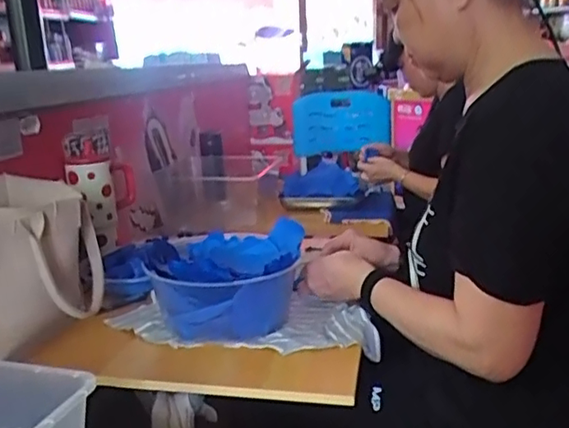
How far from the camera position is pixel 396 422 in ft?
2.562

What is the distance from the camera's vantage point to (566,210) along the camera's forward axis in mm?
705

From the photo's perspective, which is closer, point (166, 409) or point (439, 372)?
point (439, 372)

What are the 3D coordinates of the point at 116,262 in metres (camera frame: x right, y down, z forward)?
(-0.299, 0.087, 1.026)

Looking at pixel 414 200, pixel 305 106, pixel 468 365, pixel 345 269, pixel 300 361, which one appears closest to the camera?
pixel 468 365

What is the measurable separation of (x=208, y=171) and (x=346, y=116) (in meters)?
0.849

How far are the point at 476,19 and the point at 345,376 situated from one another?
482mm

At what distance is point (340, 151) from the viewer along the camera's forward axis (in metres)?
2.436

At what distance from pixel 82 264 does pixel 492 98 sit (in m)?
0.700

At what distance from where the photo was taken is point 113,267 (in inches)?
39.31

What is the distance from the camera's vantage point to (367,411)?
807mm

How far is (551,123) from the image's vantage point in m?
0.684

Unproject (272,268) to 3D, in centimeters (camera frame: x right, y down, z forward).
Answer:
(-1.6, 7.5, 79.2)

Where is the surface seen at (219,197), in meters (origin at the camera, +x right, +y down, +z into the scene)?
(-0.197, -0.049, 1.763)

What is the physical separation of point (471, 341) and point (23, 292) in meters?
0.574

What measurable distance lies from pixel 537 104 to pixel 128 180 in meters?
0.820

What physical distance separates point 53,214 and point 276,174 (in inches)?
40.90

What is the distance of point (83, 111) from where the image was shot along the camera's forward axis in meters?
1.187

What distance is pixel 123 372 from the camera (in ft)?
2.374

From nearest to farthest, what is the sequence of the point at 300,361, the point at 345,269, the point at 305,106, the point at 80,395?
the point at 80,395 → the point at 300,361 → the point at 345,269 → the point at 305,106

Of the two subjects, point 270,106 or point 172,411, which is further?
point 270,106

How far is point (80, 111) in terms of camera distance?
3.829 feet

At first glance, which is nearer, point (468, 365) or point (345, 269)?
point (468, 365)
